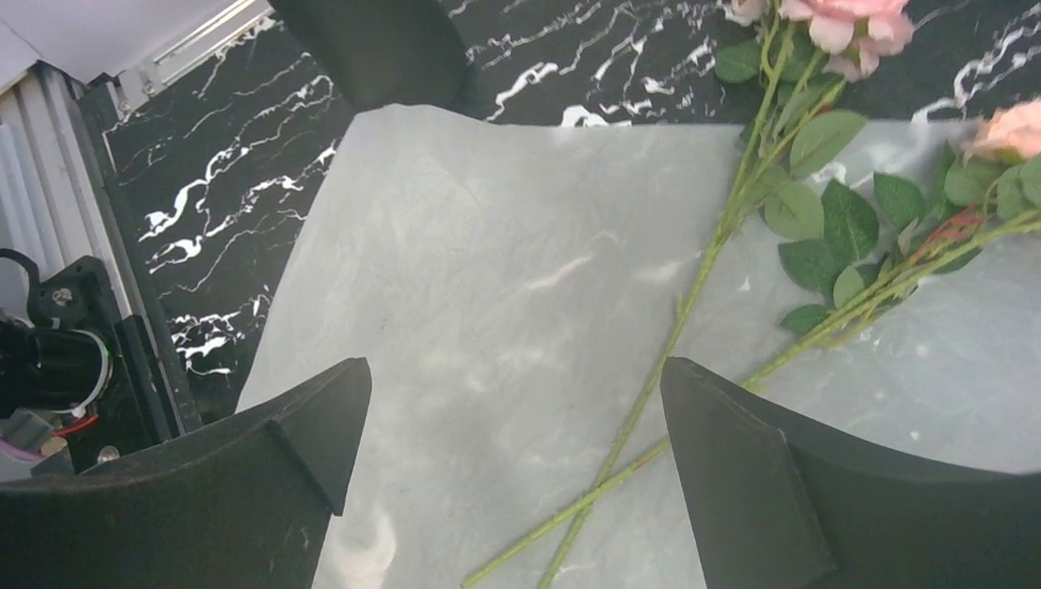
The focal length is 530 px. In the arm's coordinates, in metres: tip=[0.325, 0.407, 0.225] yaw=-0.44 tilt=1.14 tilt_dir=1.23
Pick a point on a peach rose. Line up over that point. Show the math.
Peach rose: pixel (1007, 141)
Where the gripper would land: (584, 408)
Error right in the picture ≈ 0.235 m
Error up in the picture ≈ 0.132 m
Picture right, in the arm's axes = (cos(yaw), sin(yaw)) = (cos(-0.44), sin(-0.44)) = (0.905, -0.426)
Picture up, in the arm's axes = (-sin(yaw), cos(yaw)) = (0.426, 0.905)
Move = error right · picture right + error up · picture up = 0.235 · (0.905, -0.426) + 0.132 · (0.426, 0.905) = (0.269, 0.019) m
Target = tip + move = (0.325, 0.407) + (0.269, 0.019) = (0.594, 0.426) m
Length of the move = √(0.269² + 0.019²) = 0.270 m
Lined up already (within 0.02 m)? 0.270 ≥ 0.02, so no
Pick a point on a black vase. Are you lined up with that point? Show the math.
Black vase: pixel (384, 46)
Where the gripper would land: (584, 408)
Error right in the picture ≈ -0.108 m
Error up in the picture ≈ 0.223 m
Picture right, in the arm's axes = (cos(yaw), sin(yaw)) = (cos(-0.44), sin(-0.44)) = (0.905, -0.426)
Picture up, in the arm's axes = (-sin(yaw), cos(yaw)) = (0.426, 0.905)
Move = error right · picture right + error up · picture up = -0.108 · (0.905, -0.426) + 0.223 · (0.426, 0.905) = (-0.003, 0.248) m
Target = tip + move = (0.325, 0.407) + (-0.003, 0.248) = (0.322, 0.655) m
Length of the move = √((-0.003)² + 0.248²) = 0.248 m
Lined up (within 0.02 m)? 0.248 ≥ 0.02, so no
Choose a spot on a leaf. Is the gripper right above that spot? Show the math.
Leaf: pixel (829, 131)
Where the gripper would land: (584, 408)
Error right in the picture ≈ 0.159 m
Error up in the picture ≈ 0.161 m
Picture right, in the arm's axes = (cos(yaw), sin(yaw)) = (cos(-0.44), sin(-0.44)) = (0.905, -0.426)
Picture up, in the arm's axes = (-sin(yaw), cos(yaw)) = (0.426, 0.905)
Move = error right · picture right + error up · picture up = 0.159 · (0.905, -0.426) + 0.161 · (0.426, 0.905) = (0.212, 0.078) m
Target = tip + move = (0.325, 0.407) + (0.212, 0.078) = (0.537, 0.485) m
Length of the move = √(0.212² + 0.078²) = 0.226 m
Lined up (within 0.02 m)? 0.226 ≥ 0.02, so no
